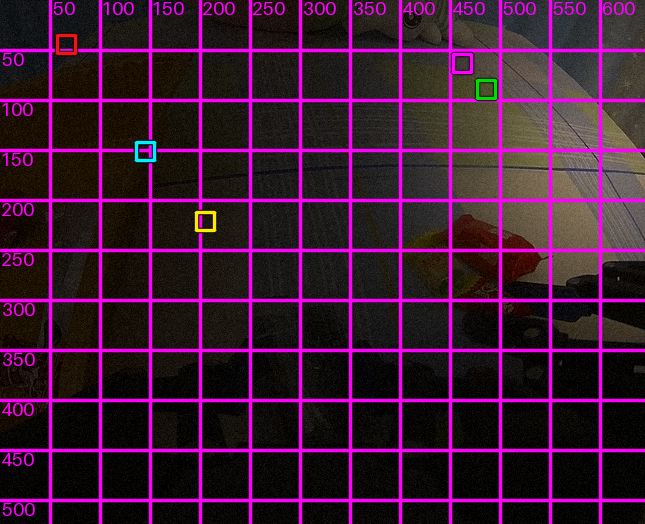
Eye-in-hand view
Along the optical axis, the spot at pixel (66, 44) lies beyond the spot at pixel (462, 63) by 93 millimetres.
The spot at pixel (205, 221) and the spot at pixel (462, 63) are 375 millimetres apart.
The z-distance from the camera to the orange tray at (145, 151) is 149 millimetres.
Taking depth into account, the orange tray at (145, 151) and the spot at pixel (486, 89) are 364 millimetres apart.
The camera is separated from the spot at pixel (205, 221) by 211 millimetres.
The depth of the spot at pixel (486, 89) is 340 millimetres.
